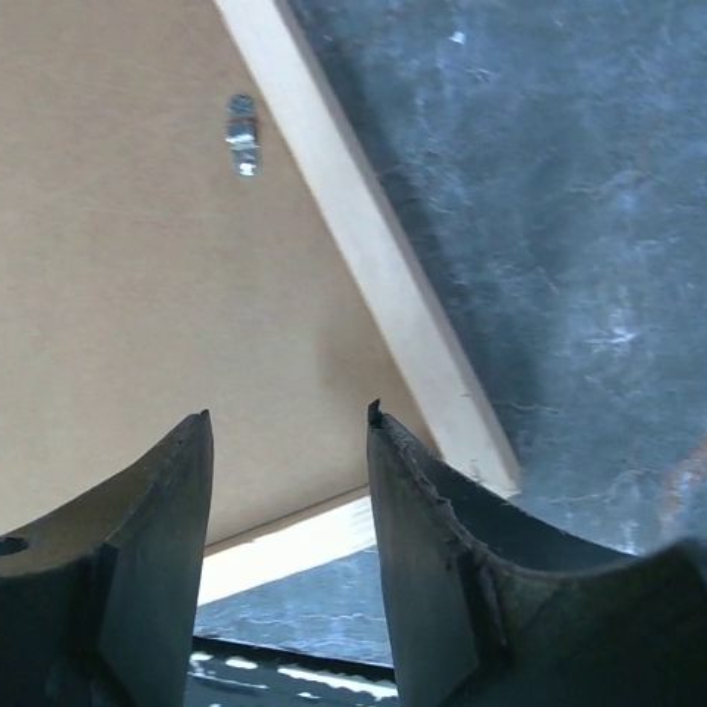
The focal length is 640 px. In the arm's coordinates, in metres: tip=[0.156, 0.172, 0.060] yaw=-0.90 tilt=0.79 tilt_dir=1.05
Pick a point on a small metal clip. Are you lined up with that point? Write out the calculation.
Small metal clip: pixel (240, 125)
Spot straight below the gripper: (348, 384)
Gap right in the image: about -0.035 m
Gap up in the image: about 0.078 m
Image right, in the arm's axes = (cos(yaw), sin(yaw)) = (cos(-0.90), sin(-0.90)) = (0.622, -0.783)
Image up, in the arm's axes = (-sin(yaw), cos(yaw)) = (0.783, 0.622)
Move = gap right * image right + gap up * image up = -0.035 * (0.622, -0.783) + 0.078 * (0.783, 0.622) = (0.039, 0.076) m
New position = tip + move = (0.156, 0.172) + (0.039, 0.076) = (0.195, 0.248) m
Length of the move = sqrt(0.039^2 + 0.076^2) = 0.085 m
Lined up (within 0.02 m)? 0.085 >= 0.02, so no
